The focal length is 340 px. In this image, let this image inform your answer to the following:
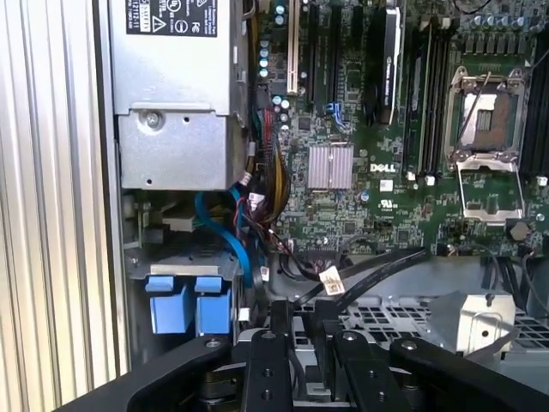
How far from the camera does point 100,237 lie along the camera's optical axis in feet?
1.23

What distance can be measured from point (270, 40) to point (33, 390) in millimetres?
478

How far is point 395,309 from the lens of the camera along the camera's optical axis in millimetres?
369

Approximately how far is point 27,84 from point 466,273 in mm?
513

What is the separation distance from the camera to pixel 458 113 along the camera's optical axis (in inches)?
13.15

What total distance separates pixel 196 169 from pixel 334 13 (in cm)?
22.4

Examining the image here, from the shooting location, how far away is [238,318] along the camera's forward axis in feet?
0.90

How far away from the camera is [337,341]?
112mm

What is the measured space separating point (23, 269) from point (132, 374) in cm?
37.8

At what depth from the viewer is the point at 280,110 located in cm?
33.1

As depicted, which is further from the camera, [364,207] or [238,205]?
[364,207]

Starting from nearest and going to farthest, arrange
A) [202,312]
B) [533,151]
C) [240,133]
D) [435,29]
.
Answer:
[202,312], [240,133], [435,29], [533,151]

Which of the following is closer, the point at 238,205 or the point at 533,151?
the point at 238,205

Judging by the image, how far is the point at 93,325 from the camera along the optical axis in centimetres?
39.1

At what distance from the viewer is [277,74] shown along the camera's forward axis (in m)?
0.32

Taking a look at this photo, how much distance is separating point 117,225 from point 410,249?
28.7 centimetres

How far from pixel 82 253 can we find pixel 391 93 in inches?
14.00

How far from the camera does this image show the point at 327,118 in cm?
33.4

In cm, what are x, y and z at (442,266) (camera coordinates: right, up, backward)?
(18.6, -6.3, -37.6)

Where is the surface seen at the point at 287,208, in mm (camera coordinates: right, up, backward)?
(13, 2, -349)

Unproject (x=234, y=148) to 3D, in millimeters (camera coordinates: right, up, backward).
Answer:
(-29, 44, -245)

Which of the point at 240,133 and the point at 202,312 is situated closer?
the point at 202,312

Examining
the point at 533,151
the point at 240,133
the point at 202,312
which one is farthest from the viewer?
the point at 533,151
